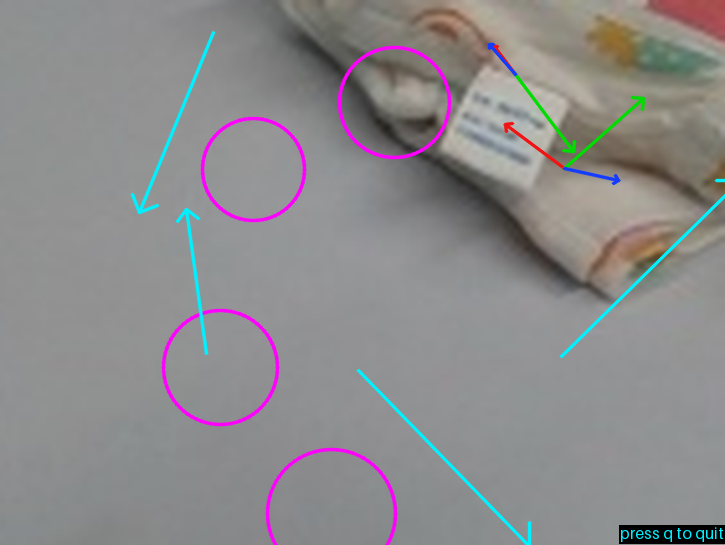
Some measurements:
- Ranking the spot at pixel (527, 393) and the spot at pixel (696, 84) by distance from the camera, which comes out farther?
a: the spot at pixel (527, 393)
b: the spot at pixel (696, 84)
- b
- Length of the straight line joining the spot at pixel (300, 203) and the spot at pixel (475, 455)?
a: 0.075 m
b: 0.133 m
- a
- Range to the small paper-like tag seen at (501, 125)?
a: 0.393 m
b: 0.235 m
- b
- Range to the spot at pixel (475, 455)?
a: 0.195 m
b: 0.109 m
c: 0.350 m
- a
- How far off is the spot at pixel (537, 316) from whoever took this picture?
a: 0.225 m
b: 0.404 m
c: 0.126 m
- a
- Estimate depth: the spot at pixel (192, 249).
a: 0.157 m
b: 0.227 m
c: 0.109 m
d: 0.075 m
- b
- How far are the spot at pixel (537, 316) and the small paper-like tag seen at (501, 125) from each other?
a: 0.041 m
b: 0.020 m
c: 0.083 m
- a
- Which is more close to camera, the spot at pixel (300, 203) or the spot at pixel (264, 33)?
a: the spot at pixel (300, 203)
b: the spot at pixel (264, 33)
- a
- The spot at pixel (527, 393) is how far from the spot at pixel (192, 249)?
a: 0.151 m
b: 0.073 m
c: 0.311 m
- b
